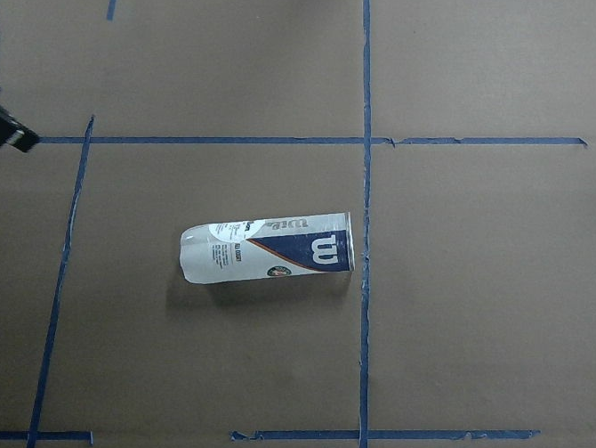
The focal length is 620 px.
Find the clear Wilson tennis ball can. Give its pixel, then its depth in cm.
(264, 247), 76.2 cm
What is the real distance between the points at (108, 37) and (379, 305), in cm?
58.6
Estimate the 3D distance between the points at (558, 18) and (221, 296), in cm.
65.9
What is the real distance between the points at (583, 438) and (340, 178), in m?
0.460
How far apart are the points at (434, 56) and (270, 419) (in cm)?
56.8
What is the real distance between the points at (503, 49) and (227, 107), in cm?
42.8
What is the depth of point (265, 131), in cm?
89.9
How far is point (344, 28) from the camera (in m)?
0.967
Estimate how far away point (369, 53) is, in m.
0.946
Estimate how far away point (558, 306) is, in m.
0.818
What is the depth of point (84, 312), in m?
0.803
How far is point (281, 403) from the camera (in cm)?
76.7
